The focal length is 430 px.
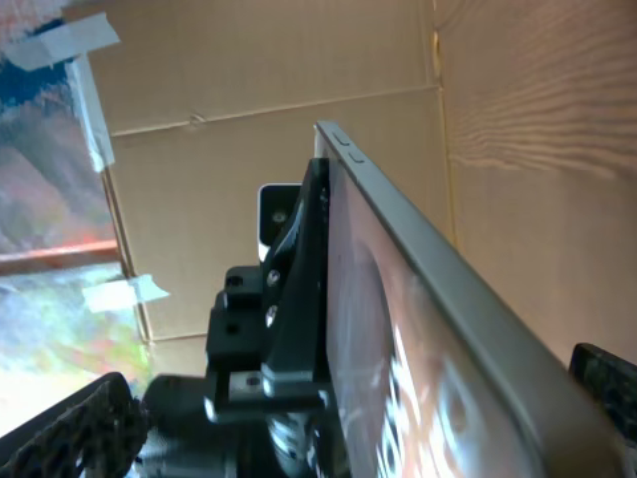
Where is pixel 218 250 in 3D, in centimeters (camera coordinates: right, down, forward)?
(-18.2, 2.0, 79.4)

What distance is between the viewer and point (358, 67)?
2.320 feet

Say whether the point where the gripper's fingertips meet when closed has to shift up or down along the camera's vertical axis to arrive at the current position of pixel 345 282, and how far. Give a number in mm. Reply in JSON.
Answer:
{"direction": "up", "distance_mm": 21}

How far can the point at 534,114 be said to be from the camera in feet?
1.28

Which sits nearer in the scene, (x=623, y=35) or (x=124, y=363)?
(x=623, y=35)

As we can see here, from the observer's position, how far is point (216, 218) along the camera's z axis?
0.78 meters

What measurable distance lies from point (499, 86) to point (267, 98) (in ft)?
1.30

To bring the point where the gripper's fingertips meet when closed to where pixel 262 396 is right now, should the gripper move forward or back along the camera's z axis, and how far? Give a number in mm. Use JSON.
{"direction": "forward", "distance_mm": 72}

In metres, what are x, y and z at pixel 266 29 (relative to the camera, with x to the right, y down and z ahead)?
(-0.085, -0.343, 0.706)

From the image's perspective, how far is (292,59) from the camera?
712 mm

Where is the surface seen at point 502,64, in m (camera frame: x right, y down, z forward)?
(0.195, -0.185, 0.446)

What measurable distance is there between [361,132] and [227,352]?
0.60m

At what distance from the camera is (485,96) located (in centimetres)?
50.8

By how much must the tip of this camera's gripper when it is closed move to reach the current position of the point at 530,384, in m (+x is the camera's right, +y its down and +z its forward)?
(0.025, -0.015, -0.039)

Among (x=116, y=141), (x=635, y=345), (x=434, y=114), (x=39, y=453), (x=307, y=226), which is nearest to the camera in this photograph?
(x=39, y=453)

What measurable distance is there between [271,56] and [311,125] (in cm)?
12.9

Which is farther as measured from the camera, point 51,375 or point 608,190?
point 51,375

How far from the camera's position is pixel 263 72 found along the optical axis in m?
0.72

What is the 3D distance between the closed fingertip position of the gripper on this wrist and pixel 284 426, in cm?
9.7

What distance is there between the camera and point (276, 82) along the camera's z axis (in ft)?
2.37

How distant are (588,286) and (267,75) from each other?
1.899ft

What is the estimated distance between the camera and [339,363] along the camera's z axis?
5.65 inches

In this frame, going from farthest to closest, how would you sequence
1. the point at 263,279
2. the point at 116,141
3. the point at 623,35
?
the point at 116,141 > the point at 623,35 > the point at 263,279

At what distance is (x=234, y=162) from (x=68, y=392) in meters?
0.58

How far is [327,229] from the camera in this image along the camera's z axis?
0.499ft

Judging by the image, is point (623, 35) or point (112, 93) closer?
point (623, 35)

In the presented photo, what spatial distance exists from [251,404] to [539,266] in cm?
36.2
